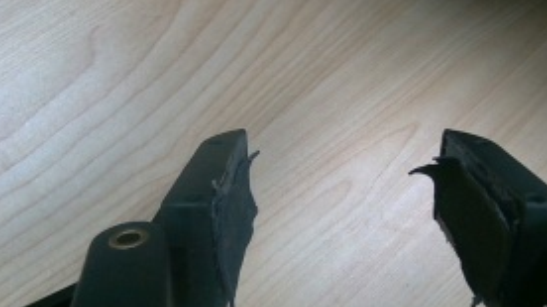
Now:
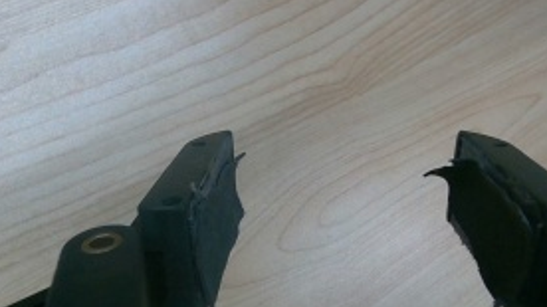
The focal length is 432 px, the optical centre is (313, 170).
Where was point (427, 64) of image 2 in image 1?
[278, 123]
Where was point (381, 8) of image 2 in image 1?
[216, 75]
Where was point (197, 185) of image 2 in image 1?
on the gripper
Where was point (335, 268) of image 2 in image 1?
out of view
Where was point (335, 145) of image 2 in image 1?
hidden
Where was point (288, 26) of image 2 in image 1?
[111, 123]
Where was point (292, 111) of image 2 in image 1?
[131, 214]
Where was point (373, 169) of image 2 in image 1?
hidden
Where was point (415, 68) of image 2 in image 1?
[265, 131]
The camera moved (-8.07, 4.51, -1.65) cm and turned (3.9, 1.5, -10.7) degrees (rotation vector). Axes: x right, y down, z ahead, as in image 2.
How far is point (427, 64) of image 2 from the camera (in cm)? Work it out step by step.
In image 1: (278, 123)
Lens distortion: small
Corrected for the turn = (278, 123) rotated by (-3.9, -1.5, 10.7) degrees = (273, 146)
Disparity in x = 273 - 427 = -154 px
Pixels from centre = 273 - 313 = -40 px
Depth = (focal length * move right - pixels from centre * move ahead) / disparity = (432 * (-8.07) - (-40) * (-1.65)) / (-154) = (-3486.24 - 66) / (-154) = -3552.24 / (-154) = 23.1 cm
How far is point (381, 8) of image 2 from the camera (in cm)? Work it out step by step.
In image 1: (216, 75)
Lens distortion: small
Corrected for the turn = (216, 75) rotated by (-3.9, -1.5, 10.7) degrees = (222, 88)
Disparity in x = 222 - 381 = -159 px
Pixels from centre = 222 - 313 = -91 px
Depth = (focal length * move right - pixels from centre * move ahead) / disparity = (432 * (-8.07) - (-91) * (-1.65)) / (-159) = (-3486.24 - 150.15) / (-159) = -3636.39 / (-159) = 22.9 cm
